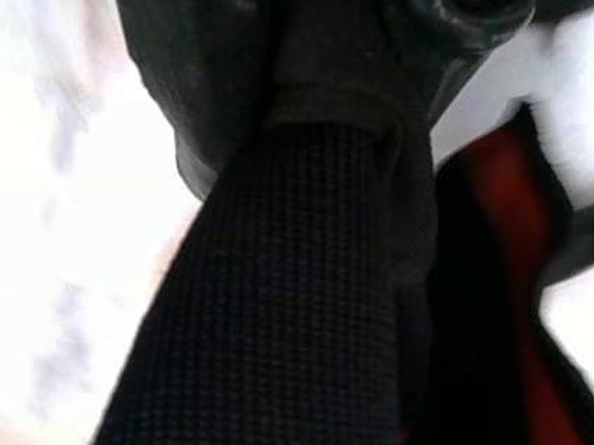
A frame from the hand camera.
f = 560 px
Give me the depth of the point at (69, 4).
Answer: About 74.4 cm.
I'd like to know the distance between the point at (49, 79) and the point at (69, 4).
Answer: About 10.3 cm.
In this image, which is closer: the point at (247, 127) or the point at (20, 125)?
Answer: The point at (247, 127).
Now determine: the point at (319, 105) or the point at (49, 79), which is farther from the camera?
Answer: The point at (49, 79).
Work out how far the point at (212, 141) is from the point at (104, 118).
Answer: About 74.7 cm.
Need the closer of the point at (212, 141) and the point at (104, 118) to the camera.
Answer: The point at (212, 141).
